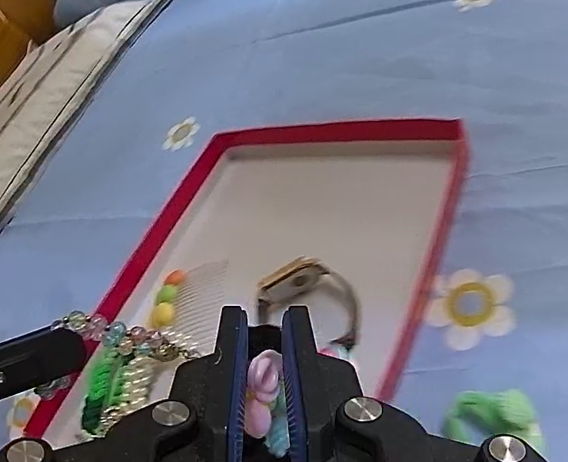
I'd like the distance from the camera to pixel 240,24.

21.8 in

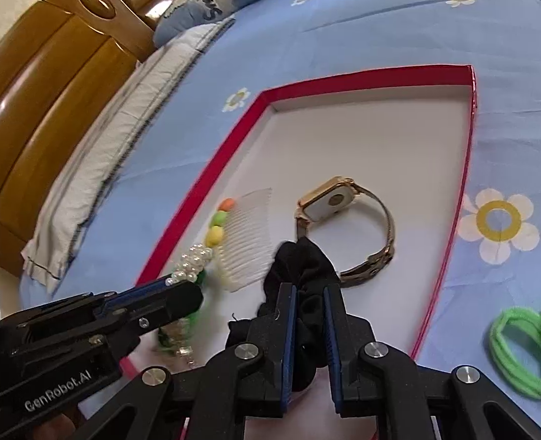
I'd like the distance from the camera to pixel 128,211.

15.5 in

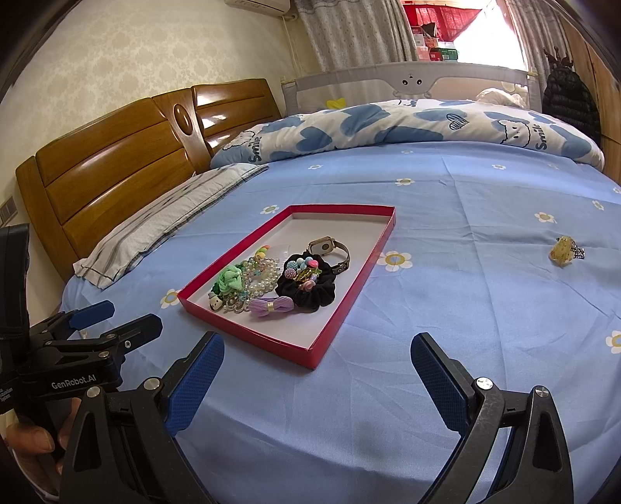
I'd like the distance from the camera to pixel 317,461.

4.7 in

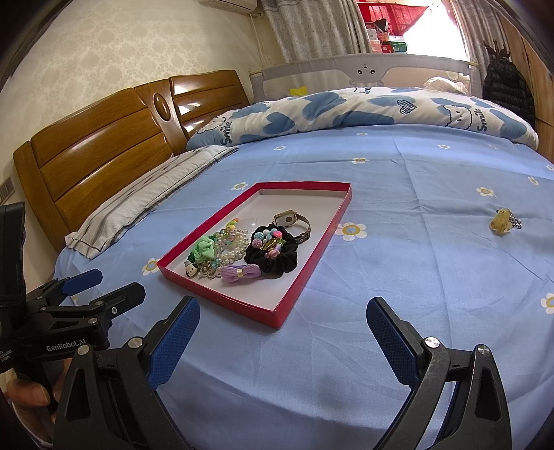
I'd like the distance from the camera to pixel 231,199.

18.6 in

